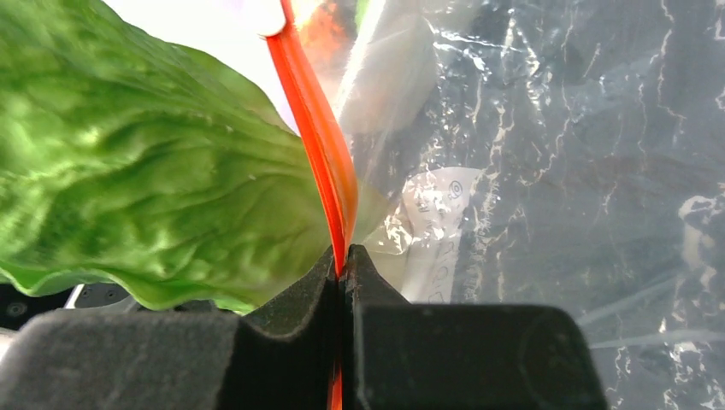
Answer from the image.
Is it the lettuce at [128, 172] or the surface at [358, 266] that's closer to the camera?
lettuce at [128, 172]
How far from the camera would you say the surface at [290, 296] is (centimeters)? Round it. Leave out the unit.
9
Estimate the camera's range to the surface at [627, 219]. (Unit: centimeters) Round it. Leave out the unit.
29
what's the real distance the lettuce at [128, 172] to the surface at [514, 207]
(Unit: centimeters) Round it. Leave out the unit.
37
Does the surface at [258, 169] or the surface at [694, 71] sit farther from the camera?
surface at [694, 71]
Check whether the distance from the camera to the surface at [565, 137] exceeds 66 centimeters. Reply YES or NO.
NO
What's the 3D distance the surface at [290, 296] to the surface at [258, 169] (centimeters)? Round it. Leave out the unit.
5
